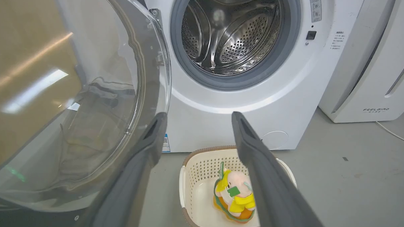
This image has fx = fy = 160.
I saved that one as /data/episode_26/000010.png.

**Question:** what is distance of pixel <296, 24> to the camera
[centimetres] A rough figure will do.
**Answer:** 40

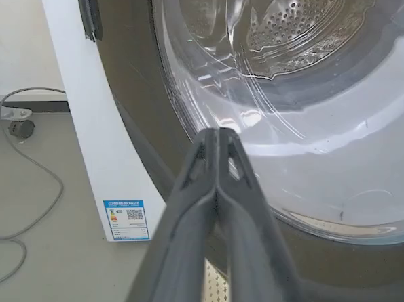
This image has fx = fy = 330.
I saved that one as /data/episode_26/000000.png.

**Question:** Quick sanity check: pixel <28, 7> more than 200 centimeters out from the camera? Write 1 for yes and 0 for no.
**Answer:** 0

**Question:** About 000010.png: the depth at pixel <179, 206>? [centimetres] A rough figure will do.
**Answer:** 54

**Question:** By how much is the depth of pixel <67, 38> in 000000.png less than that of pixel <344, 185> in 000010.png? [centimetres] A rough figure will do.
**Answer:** 17

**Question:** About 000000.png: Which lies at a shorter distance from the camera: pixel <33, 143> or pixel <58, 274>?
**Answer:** pixel <58, 274>

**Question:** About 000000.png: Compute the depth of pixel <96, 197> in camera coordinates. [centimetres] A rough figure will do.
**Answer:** 59

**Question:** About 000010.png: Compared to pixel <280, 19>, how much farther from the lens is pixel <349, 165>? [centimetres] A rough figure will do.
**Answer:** 23

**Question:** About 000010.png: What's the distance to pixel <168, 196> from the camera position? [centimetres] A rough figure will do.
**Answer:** 57

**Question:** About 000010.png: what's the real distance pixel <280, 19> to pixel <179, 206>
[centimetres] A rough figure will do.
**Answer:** 64

